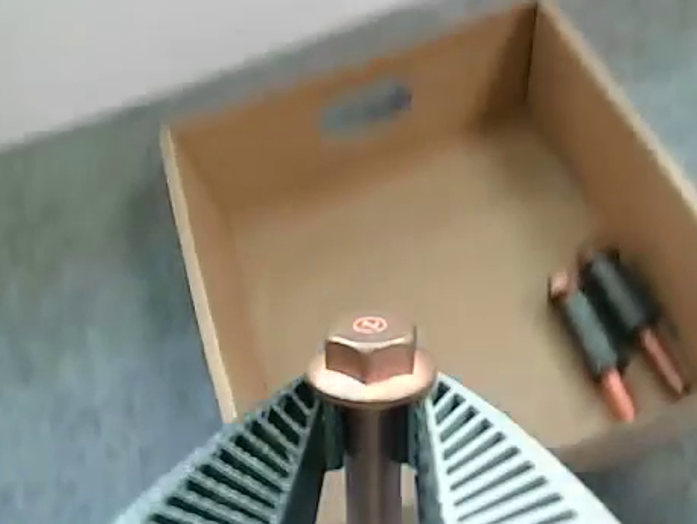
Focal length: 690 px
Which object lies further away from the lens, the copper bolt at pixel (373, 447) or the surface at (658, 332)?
The surface at (658, 332)
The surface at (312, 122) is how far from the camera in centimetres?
About 33.4 cm
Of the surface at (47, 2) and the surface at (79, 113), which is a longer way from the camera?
The surface at (79, 113)
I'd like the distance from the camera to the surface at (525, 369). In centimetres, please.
About 28.9 cm
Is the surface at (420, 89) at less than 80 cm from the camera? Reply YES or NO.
YES
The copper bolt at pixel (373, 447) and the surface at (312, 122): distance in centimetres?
About 24.5 cm
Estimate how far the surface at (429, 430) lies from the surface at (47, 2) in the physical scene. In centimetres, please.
About 34.0 cm
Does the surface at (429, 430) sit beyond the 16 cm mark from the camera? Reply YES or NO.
NO
